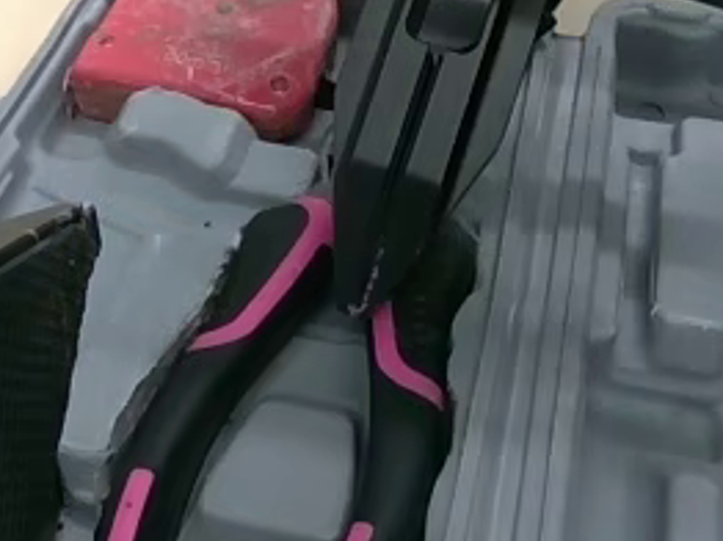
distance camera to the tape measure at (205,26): 27 centimetres.
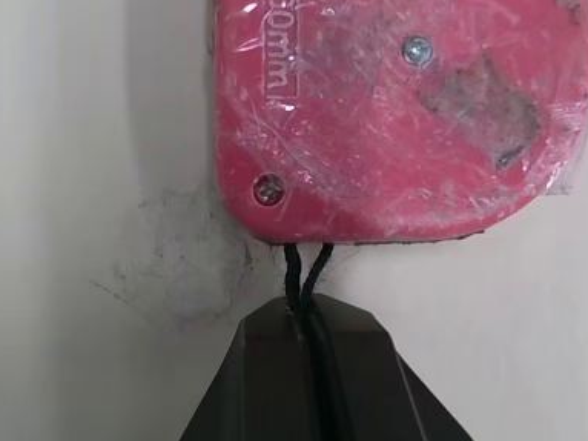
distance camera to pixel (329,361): 7 centimetres.
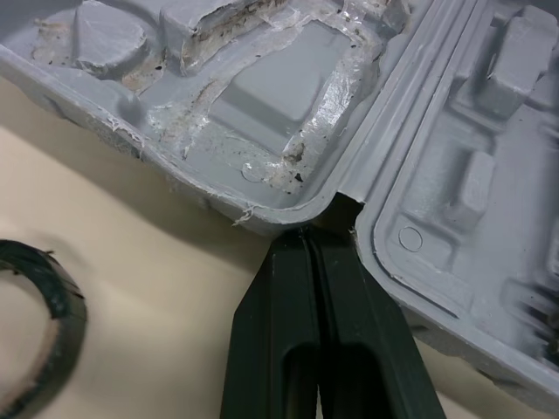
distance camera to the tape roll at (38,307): 9 centimetres.
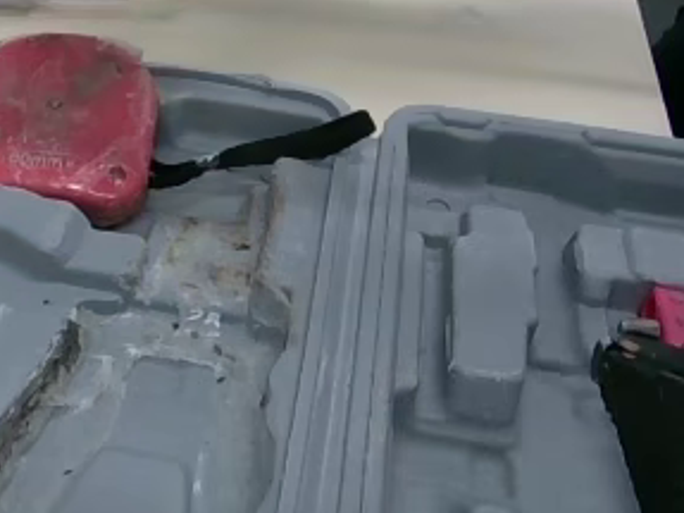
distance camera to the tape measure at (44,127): 25 centimetres.
